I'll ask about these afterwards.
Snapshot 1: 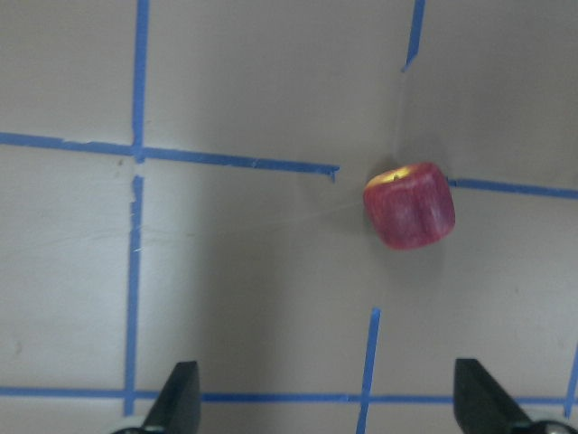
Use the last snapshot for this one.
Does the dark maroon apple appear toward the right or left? right
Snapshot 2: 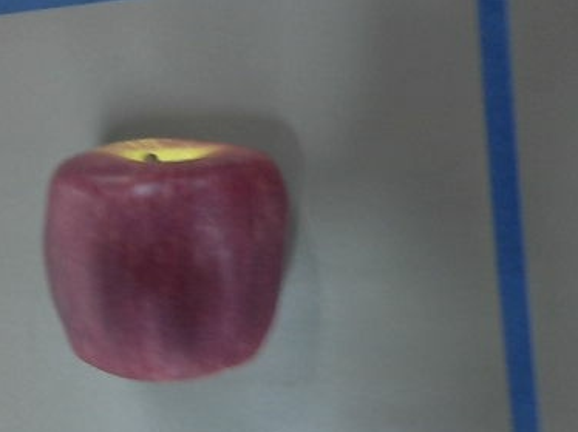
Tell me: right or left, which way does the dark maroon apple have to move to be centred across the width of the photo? right
